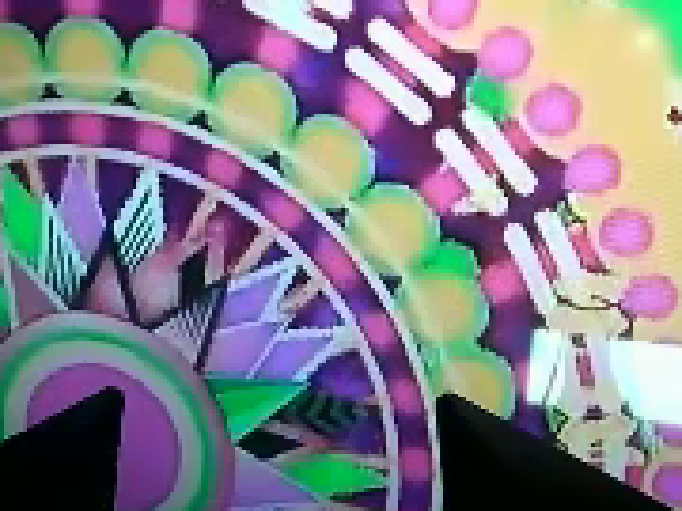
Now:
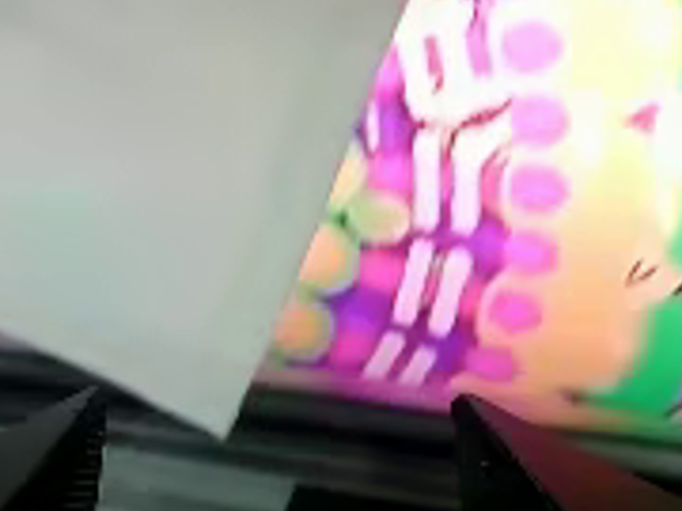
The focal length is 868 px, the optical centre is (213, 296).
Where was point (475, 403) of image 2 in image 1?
on the gripper
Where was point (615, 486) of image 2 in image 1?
on the gripper
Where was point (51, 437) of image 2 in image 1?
on the gripper
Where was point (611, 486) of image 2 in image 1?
on the gripper
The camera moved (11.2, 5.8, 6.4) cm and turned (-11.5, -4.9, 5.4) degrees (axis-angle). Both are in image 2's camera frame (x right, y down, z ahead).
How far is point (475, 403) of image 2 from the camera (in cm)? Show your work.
Same point in image 1: it moves with the camera, so can't triangulate
Estimated depth ≈ 15.6 cm
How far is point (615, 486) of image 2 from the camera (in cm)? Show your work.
Same point in image 1: it moves with the camera, so can't triangulate
Estimated depth ≈ 11.9 cm
